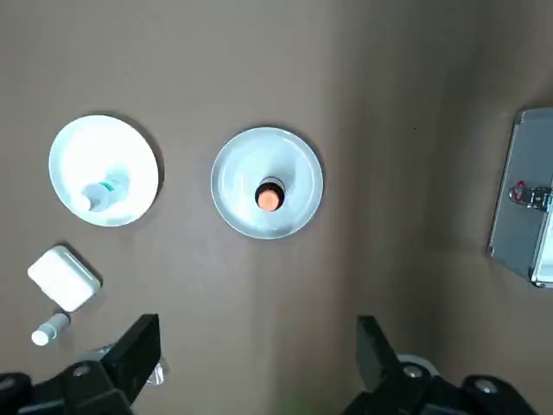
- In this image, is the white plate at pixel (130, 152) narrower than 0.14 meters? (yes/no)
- no
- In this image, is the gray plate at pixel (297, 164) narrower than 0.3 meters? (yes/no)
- yes
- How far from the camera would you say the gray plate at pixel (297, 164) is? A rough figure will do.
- roughly 55 centimeters
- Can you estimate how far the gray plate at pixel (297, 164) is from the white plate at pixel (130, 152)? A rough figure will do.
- roughly 28 centimeters
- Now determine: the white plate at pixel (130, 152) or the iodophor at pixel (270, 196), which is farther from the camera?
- the white plate
